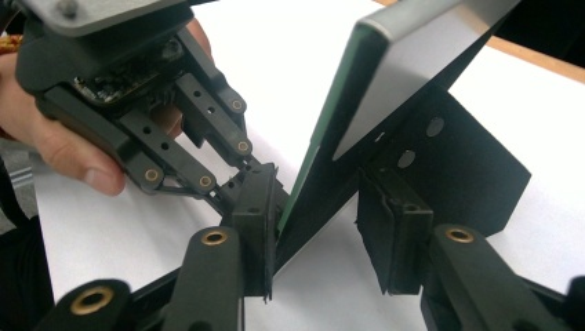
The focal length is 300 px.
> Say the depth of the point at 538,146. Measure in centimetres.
25.3cm
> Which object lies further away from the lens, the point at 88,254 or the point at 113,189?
The point at 88,254
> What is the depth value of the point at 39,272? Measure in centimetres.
24.0cm
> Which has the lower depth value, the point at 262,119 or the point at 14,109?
The point at 14,109
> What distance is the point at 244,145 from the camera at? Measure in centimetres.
15.0cm
